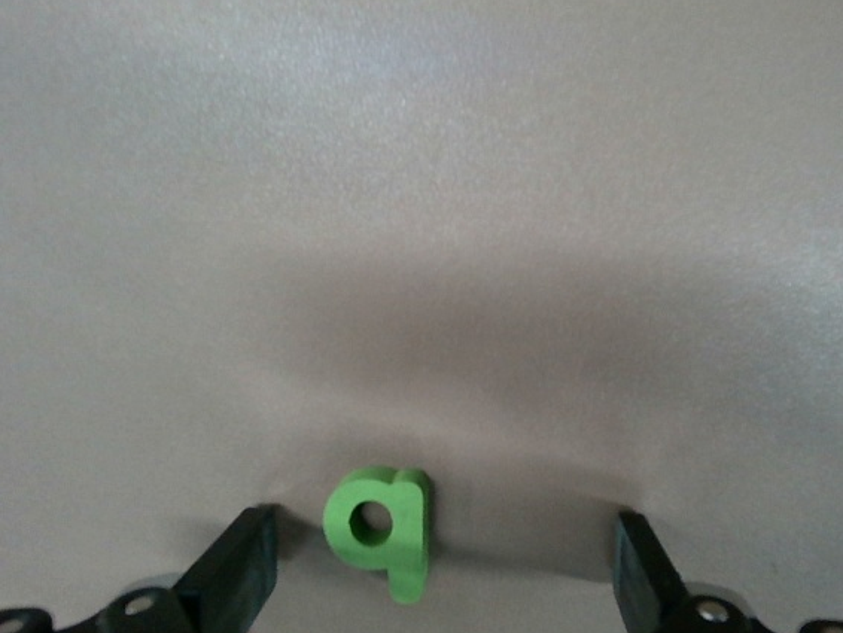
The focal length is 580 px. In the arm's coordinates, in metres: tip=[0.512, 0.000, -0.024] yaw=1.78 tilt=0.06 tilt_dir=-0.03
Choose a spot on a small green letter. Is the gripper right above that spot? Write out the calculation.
Small green letter: pixel (398, 550)
Going straight down, the gripper lands at: (445, 540)
Gap right in the image ≈ -0.009 m
Gap up in the image ≈ 0.010 m
Image right, in the arm's axes = (cos(yaw), sin(yaw)) = (cos(1.78), sin(1.78)) = (-0.208, 0.978)
Image up, in the arm's axes = (-sin(yaw), cos(yaw)) = (-0.978, -0.208)
Move = gap right · image right + gap up · image up = -0.009 · (-0.208, 0.978) + 0.010 · (-0.978, -0.208) = (-0.008, -0.011) m
Goal = tip + move = (0.512, 0.000) + (-0.008, -0.011) = (0.504, -0.011) m
Length of the move = √((-0.008)² + (-0.011)²) = 0.014 m
Lined up (within 0.02 m)? 0.014 < 0.02, so yes
